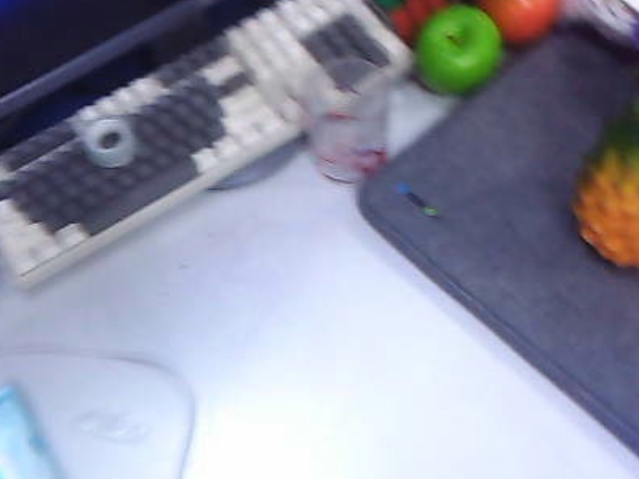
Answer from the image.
[INFO] the spot at pixel 630,401 observed depth (inches): 21.5
[INFO] the spot at pixel 361,273 observed depth (inches): 25.4
[INFO] the spot at pixel 134,91 observed depth (inches): 28.0
[INFO] the spot at pixel 353,79 observed depth (inches): 26.7
[INFO] the spot at pixel 190,323 observed depth (inches): 24.9
[INFO] the spot at pixel 638,361 observed depth (inches): 22.1
[INFO] sensor-to-spot at pixel 200,305 distance (inches): 25.2
[INFO] the spot at pixel 190,323 to the spot at pixel 638,361 dist (inches): 14.1
